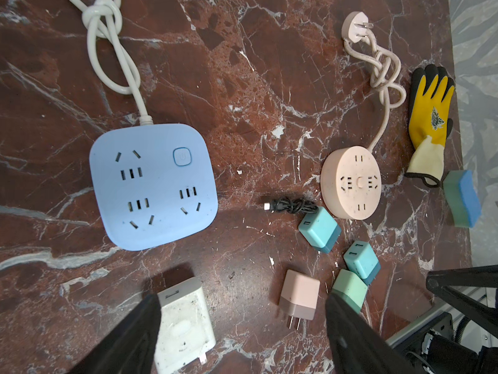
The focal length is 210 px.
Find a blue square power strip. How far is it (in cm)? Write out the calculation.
Position in the image: (152, 184)
Opposite edges: (141, 125), (167, 242)
Size in pixels = sqrt((167 - 141)**2 + (242 - 125)**2) = 120 px
Real size ~ 9.8 cm
Distance = focal length * real size / size in pixels = 210 * 9.8 / 120 = 17.1 cm
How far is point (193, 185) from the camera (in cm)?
19.6
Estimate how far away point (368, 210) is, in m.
0.31
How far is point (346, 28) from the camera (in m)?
0.32
